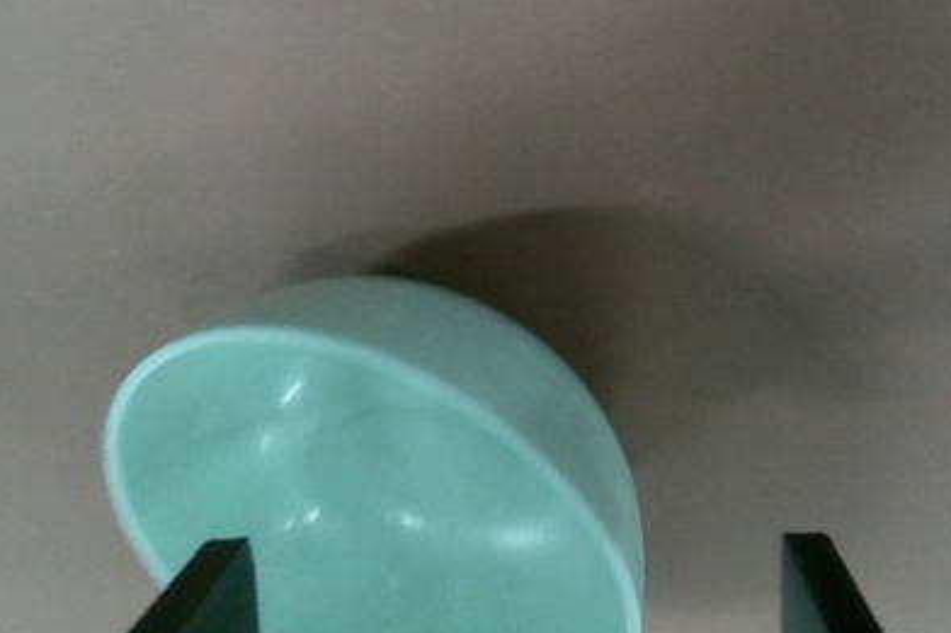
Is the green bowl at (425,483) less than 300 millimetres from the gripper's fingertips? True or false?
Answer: True.
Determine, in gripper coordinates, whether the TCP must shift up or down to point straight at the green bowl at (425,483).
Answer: Down.
